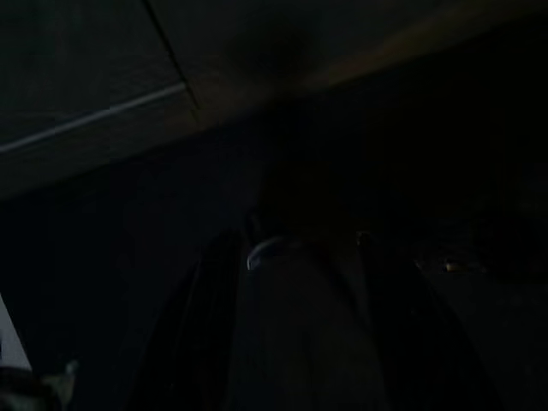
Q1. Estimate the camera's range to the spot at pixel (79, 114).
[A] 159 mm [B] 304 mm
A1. [B] 304 mm

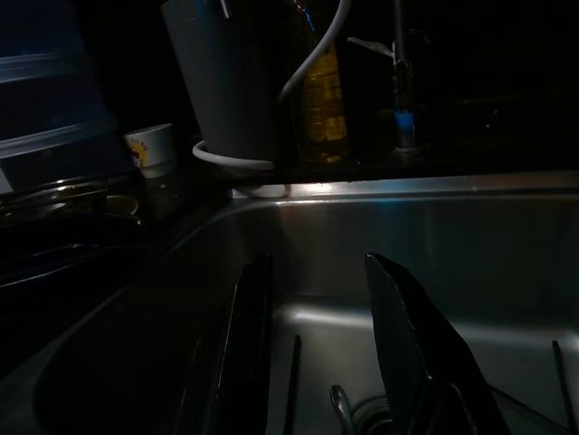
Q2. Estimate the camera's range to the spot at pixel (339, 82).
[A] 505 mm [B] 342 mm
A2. [A] 505 mm

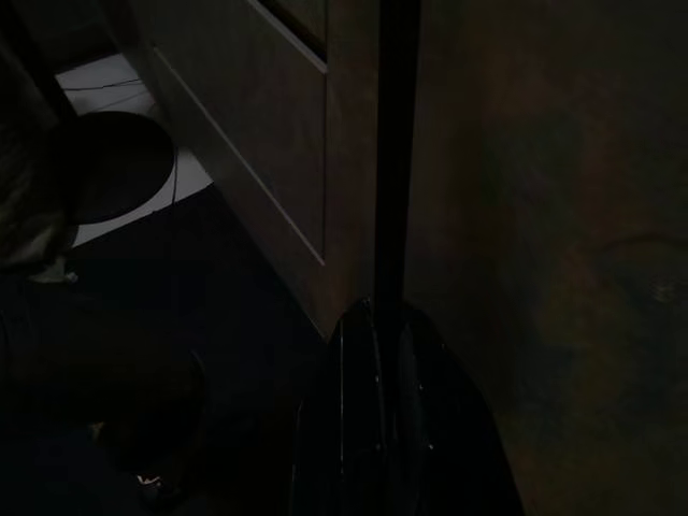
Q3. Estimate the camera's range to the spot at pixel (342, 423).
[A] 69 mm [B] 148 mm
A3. [A] 69 mm

